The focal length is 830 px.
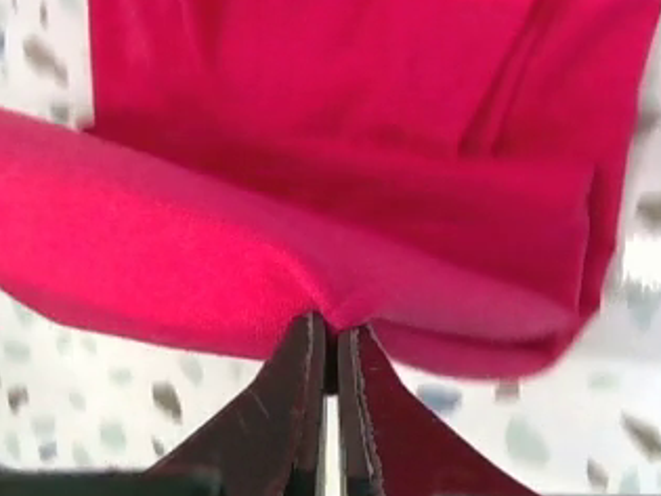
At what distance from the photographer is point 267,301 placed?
0.496 ft

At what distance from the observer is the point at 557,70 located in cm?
27.1

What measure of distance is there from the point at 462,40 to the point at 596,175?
6.4 cm

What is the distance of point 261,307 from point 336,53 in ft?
0.581

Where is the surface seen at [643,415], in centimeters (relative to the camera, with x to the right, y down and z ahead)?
(10.9, 5.8, 28.7)

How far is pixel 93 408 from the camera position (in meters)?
0.425

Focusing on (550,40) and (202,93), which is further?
(202,93)

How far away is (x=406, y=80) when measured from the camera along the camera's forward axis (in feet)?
0.969

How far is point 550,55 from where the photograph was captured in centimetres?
27.0

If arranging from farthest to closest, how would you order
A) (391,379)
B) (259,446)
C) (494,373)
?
(494,373), (391,379), (259,446)

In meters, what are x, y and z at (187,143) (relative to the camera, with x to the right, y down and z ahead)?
(-0.060, -0.043, 0.346)

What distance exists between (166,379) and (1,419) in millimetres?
133

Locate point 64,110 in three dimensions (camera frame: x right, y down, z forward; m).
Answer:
(-0.125, -0.065, 0.389)

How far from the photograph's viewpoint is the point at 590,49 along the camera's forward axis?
0.868 feet

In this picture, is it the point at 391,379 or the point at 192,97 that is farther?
the point at 192,97

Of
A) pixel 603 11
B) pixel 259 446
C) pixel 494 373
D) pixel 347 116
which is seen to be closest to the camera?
pixel 259 446

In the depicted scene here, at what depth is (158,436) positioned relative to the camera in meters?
0.407

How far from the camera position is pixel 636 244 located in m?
0.275

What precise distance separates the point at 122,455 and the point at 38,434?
6.1 cm

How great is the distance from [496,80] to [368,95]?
0.049 metres

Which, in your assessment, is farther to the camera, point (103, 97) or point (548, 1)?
point (103, 97)

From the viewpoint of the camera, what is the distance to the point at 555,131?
0.905 ft

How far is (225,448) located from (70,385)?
36.8 cm
